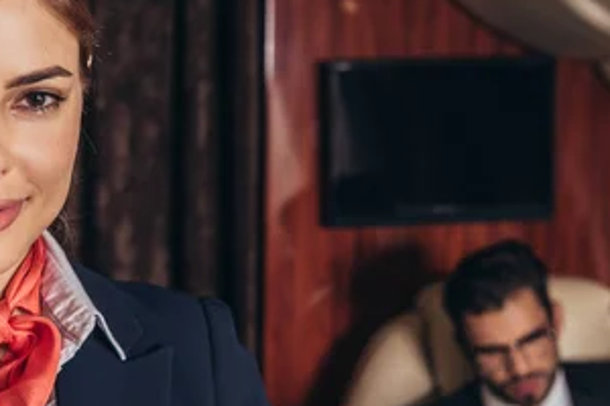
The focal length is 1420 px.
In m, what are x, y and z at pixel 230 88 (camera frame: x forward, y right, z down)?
(3.13, -0.16, -0.25)

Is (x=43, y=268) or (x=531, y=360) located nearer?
(x=43, y=268)

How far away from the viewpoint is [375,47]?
321 centimetres

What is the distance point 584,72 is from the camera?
3420 millimetres

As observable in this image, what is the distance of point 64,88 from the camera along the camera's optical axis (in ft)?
3.62

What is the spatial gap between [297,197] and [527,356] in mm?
686

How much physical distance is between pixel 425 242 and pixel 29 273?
7.15ft

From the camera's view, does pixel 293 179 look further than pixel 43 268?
Yes

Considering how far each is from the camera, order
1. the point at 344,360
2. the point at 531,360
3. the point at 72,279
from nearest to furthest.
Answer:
the point at 72,279 < the point at 531,360 < the point at 344,360

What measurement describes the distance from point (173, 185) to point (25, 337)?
200cm

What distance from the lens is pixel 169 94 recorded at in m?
3.12

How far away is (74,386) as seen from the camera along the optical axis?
1.19 m

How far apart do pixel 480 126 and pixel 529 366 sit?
745mm

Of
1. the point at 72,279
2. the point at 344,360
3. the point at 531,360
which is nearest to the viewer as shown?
the point at 72,279

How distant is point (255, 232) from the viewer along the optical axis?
3.17 meters

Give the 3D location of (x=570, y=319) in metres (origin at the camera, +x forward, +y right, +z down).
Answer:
(3.07, 0.57, 0.25)

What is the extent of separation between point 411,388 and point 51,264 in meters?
1.77

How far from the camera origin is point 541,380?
9.07 ft

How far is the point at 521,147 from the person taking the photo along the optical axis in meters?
3.36

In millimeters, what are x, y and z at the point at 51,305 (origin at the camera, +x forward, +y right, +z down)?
(1230, -220, 89)

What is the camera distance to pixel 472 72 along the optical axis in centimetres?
329

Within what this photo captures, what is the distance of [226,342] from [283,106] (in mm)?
1911

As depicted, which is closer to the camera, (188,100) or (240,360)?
(240,360)
